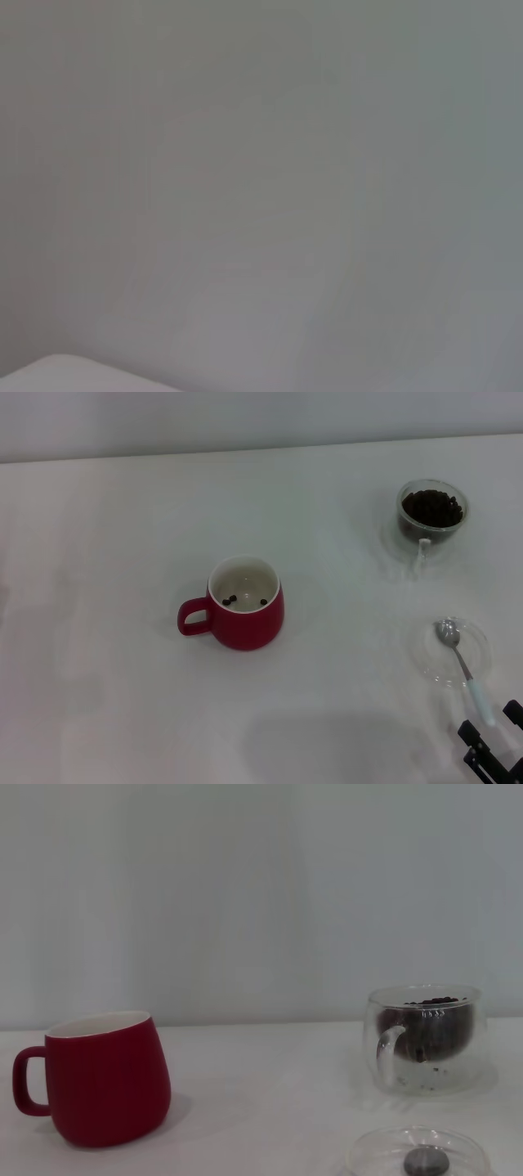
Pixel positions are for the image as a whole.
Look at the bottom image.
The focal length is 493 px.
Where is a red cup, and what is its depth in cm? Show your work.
Position in the image: (102, 1078)
Edge pixels: (14, 1100), (167, 1066)
Span in pixels = √((167 − 14)² + (1100 − 1066)²) = 157 px
Real span ≈ 12.0 cm
Distance = focal length × real span ÷ span in pixels = 493 × 12.0 ÷ 157 = 37.7 cm
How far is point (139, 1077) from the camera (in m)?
0.363
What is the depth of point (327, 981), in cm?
64.5
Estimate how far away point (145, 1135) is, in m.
0.368
